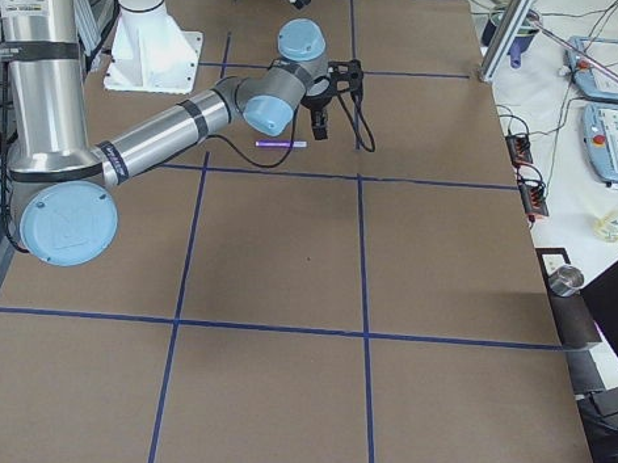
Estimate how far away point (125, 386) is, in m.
0.951
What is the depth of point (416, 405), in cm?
93.0
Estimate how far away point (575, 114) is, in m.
1.497
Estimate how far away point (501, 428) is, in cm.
90.8
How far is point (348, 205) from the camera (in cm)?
119.0
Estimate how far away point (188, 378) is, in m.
0.957
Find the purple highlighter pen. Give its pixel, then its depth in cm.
(272, 144), 129.2 cm
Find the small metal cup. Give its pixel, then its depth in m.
(566, 281), 1.086 m
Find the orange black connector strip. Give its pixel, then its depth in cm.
(534, 194), 128.1 cm
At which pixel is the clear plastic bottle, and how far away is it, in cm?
(613, 224), 120.8 cm
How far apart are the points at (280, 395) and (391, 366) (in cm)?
23.1
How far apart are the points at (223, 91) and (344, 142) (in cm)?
50.6
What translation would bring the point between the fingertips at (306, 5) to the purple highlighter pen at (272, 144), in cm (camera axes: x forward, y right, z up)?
-5.4, -9.5, -39.1
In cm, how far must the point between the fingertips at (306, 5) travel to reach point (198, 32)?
39.0
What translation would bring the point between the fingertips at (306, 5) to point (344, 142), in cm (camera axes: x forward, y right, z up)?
-3.7, 10.0, -38.2
